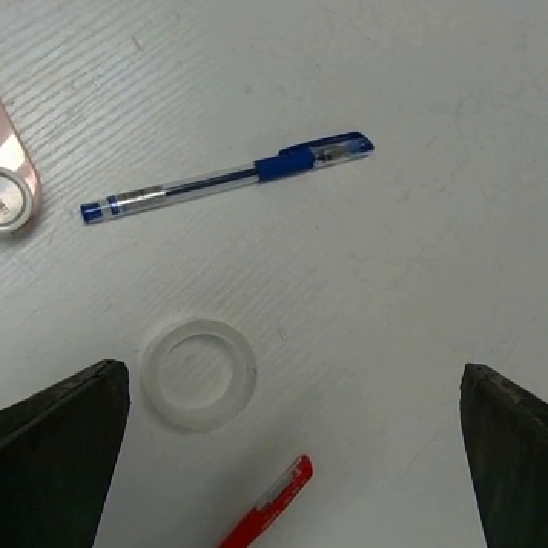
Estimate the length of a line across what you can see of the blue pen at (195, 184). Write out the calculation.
True span ~ 14.9 cm
Edge pixels: (81, 213), (370, 141)
Span in pixels = sqrt((370 - 81)**2 + (213 - 141)**2) = 298 px
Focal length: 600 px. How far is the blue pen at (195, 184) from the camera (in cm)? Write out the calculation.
Depth = focal length * true span / span in pixels = 600 * 14.9 / 298 = 30.0 cm
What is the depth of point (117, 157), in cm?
27.3
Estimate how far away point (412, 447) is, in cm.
34.2
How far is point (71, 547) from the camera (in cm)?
11.8
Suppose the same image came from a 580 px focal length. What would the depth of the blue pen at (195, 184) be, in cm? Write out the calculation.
Depth = focal length * true span / span in pixels = 580 * 14.9 / 298 = 29.0 cm
